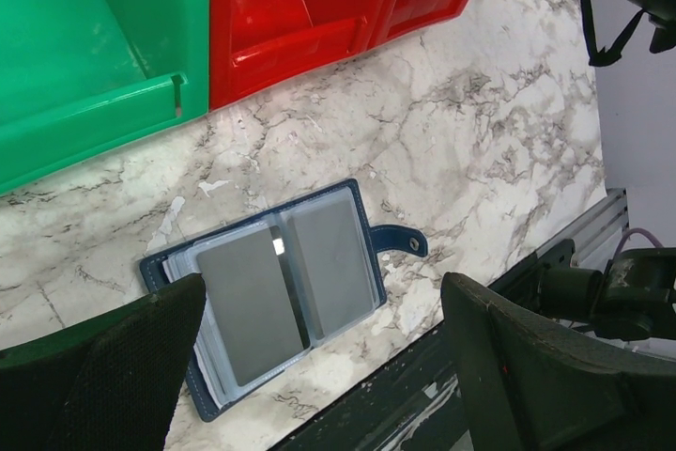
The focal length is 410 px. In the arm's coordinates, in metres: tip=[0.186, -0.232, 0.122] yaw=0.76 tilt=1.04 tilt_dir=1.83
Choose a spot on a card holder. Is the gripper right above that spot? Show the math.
Card holder: at (287, 268)
Going straight down, the gripper lands at: (213, 262)
Gap right in the image ≈ 0.048 m
Gap up in the image ≈ -0.007 m
Image right, in the arm's axes = (cos(yaw), sin(yaw)) = (cos(0.76), sin(0.76)) = (0.725, 0.689)
Image up, in the arm's axes = (-sin(yaw), cos(yaw)) = (-0.689, 0.725)
Move = gap right · image right + gap up · image up = 0.048 · (0.725, 0.689) + (-0.007) · (-0.689, 0.725) = (0.040, 0.028) m
Goal = tip + move = (0.186, -0.232) + (0.040, 0.028) = (0.226, -0.204) m
Distance to move = √(0.040² + 0.028²) = 0.049 m
Lined up (within 0.02 m)? 0.049 ≥ 0.02, so no
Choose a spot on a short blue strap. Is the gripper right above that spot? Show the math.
Short blue strap: at (392, 237)
Going straight down, the gripper lands at: (213, 262)
Gap right in the image ≈ 0.143 m
Gap up in the image ≈ 0.011 m
Image right, in the arm's axes = (cos(yaw), sin(yaw)) = (cos(0.76), sin(0.76)) = (0.725, 0.689)
Image up, in the arm's axes = (-sin(yaw), cos(yaw)) = (-0.689, 0.725)
Move = gap right · image right + gap up · image up = 0.143 · (0.725, 0.689) + 0.011 · (-0.689, 0.725) = (0.096, 0.107) m
Goal = tip + move = (0.186, -0.232) + (0.096, 0.107) = (0.282, -0.125) m
Distance to move = √(0.096² + 0.107²) = 0.144 m
Lined up (within 0.02 m)? 0.144 ≥ 0.02, so no
